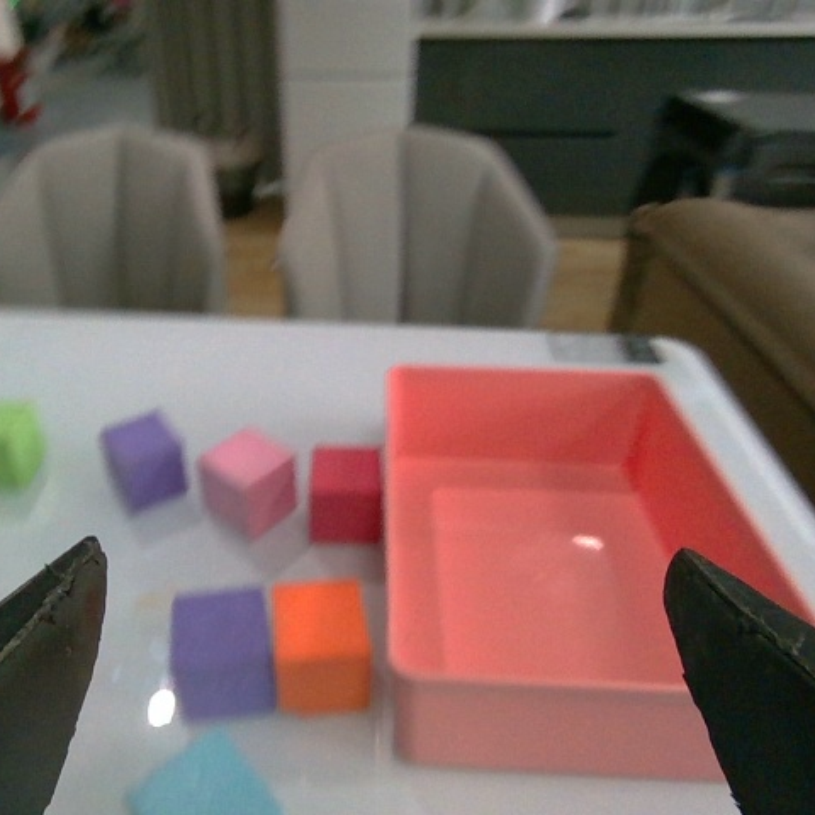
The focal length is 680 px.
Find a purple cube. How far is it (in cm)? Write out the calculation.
Position in the image: (221, 652)
Edges: (214, 592), (227, 716)
Size in the image = sqrt((227 - 214)^2 + (716 - 592)^2) = 125 px
Physical size ≈ 7.7 cm
Depth = focal length * physical size / size in the image = 680 * 7.7 / 125 = 41.9 cm
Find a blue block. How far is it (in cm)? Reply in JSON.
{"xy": [206, 780], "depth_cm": 38.2}
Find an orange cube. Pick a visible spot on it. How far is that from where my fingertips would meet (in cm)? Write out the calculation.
Where the fingertips would meet: at (383, 567), depth ≈ 10.0 cm
Orange cube: at (320, 623), depth ≈ 42.2 cm
Ahead = object depth - fingertip depth = 42.2 - 10.0 = 32.2 cm
Right of the fingertips ≈ -1.4 cm
Down from the fingertips ≈ 10.8 cm
Total distance = sqrt(ahead^2 + right^2 + down^2) = sqrt(32.2^2 + (-1.4)^2 + 10.8^2) = 34.0 cm
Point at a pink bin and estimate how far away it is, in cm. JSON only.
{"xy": [545, 491], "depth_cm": 58.6}
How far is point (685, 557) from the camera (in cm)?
9.6
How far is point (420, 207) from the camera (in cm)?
98.3
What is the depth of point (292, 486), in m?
0.57
